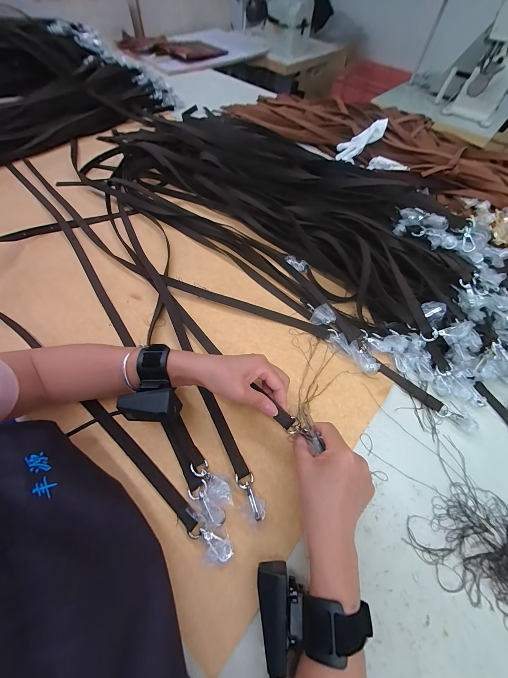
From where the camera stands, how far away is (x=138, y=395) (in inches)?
11.45

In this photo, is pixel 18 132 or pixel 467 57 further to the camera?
pixel 467 57

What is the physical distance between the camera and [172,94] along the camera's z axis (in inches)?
34.94

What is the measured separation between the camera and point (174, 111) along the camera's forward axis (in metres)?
0.88

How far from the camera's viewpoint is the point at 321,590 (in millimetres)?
214

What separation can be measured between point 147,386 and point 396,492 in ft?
1.12

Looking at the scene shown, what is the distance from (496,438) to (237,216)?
61.6 centimetres

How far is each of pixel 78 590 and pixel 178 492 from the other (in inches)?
4.98

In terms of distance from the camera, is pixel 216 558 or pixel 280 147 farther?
pixel 280 147

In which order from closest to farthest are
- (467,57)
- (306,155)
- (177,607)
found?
(177,607) → (306,155) → (467,57)

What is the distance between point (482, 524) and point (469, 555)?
0.134 ft

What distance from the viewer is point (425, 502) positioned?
1.025 feet

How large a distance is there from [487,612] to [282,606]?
0.23 meters

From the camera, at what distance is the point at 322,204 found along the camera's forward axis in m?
0.52

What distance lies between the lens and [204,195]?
602 millimetres

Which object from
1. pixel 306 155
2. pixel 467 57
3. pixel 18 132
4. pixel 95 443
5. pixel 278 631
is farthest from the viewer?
pixel 467 57

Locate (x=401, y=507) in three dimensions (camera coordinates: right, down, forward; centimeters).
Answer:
(18.3, 20.9, 30.8)

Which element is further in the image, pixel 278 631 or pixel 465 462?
pixel 465 462

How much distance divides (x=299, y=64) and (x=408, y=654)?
2114 millimetres

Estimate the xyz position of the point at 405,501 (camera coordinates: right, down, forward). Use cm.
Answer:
(19.1, 20.4, 31.2)

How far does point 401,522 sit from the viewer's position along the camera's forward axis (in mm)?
299

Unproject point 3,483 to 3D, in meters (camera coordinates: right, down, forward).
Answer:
(-0.189, 0.109, 0.187)

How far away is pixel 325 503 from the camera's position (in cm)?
24.0
